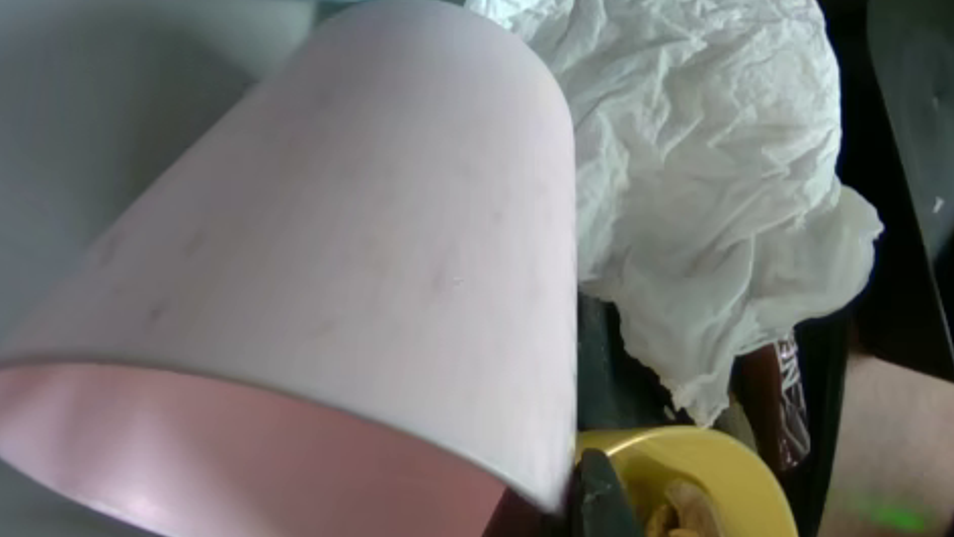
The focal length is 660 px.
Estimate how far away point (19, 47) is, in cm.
11.9
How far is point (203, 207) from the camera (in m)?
0.08
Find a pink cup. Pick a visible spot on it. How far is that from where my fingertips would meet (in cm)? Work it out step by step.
Where the fingertips would meet: at (561, 487), depth ≈ 9.5 cm
Pink cup: at (325, 274), depth ≈ 7.6 cm
Forward = object depth - fingertip depth = 7.6 - 9.5 = -1.9 cm
Right of the fingertips ≈ -2.7 cm
Down from the fingertips ≈ -3.1 cm
Straight-line distance = √(forward² + right² + down²) = √((-1.9)² + (-2.7)² + (-3.1)²) = 4.5 cm
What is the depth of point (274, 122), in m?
0.09
